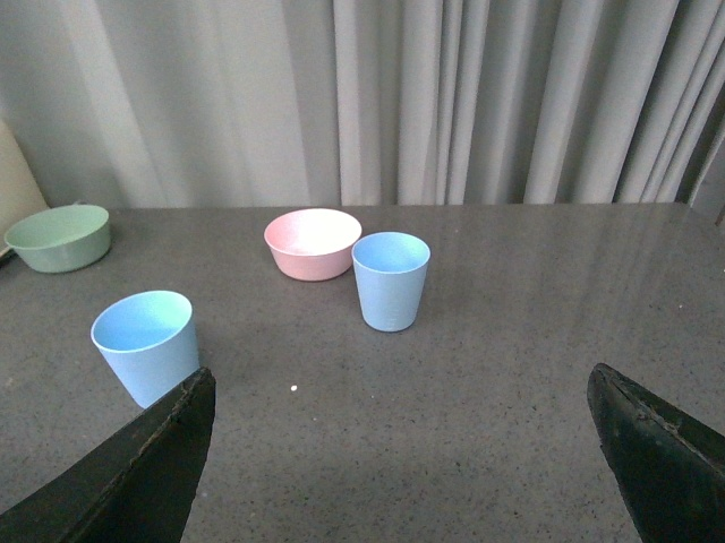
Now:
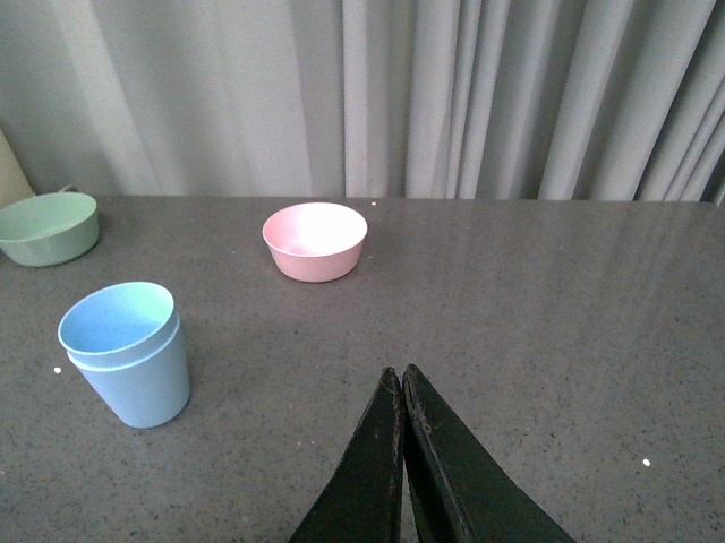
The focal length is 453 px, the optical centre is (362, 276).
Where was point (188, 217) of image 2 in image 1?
[193, 226]
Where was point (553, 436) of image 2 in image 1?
[535, 408]
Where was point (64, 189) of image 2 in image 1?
[77, 202]
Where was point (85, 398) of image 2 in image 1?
[104, 386]
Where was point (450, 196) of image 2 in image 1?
[439, 202]
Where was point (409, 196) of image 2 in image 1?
[401, 203]
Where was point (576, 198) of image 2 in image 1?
[558, 201]
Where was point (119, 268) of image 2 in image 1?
[130, 273]
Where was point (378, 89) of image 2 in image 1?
[370, 103]
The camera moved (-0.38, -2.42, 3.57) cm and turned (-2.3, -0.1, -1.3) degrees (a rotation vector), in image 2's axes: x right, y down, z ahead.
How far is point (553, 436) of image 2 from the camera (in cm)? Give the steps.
Same point in image 1: (535, 408)
Lens distortion: small
With the camera's turn undone = (535, 408) rotated by (2.3, 0.1, 1.3) degrees = (531, 392)
Shift in y = 392 - 436 = -44 px
Pixels from centre = 392 - 276 = 116 px
Depth = (focal length * move down - pixels from centre * move ahead) / shift = (453 * (-2.42) - 116 * 3.57) / (-44) = (-1096.26 - 414.12) / (-44) = -1510.38 / (-44) = 34.3 cm
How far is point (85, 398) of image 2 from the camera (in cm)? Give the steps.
Same point in image 1: (104, 386)
Lens distortion: small
With the camera's turn undone = (104, 386) rotated by (2.3, 0.1, 1.3) degrees = (105, 361)
Shift in y = 361 - 398 = -37 px
Pixels from centre = 361 - 276 = 85 px
Depth = (focal length * move down - pixels from centre * move ahead) / shift = (453 * (-2.42) - 85 * 3.57) / (-37) = (-1096.26 - 303.45) / (-37) = -1399.71 / (-37) = 37.8 cm
